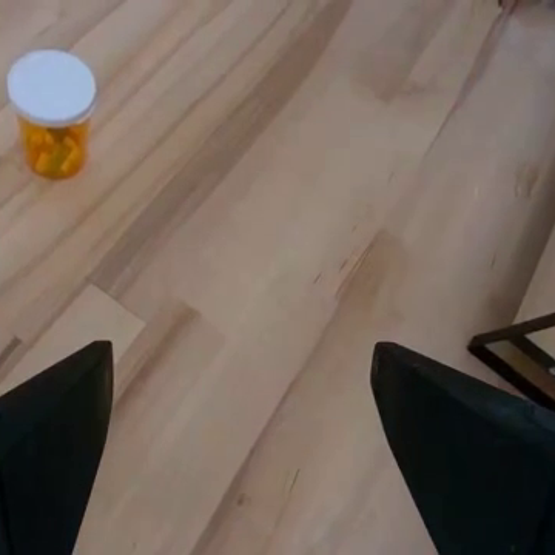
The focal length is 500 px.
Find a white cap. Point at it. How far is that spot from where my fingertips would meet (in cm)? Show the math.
Where the fingertips would meet: at (251, 369), depth: about 11.0 cm
White cap: at (50, 77), depth: about 26.4 cm
Forward = object depth - fingertip depth = 26.4 - 11.0 = 15.4 cm
Right of the fingertips: about -9.3 cm
Down from the fingertips: about -12.8 cm
Straight-line distance = sqrt(forward^2 + right^2 + down^2) = sqrt(15.4^2 + (-9.3)^2 + (-12.8)^2) = 22.1 cm
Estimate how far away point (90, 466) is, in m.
0.092
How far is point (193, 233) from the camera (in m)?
0.329
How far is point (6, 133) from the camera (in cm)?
32.1
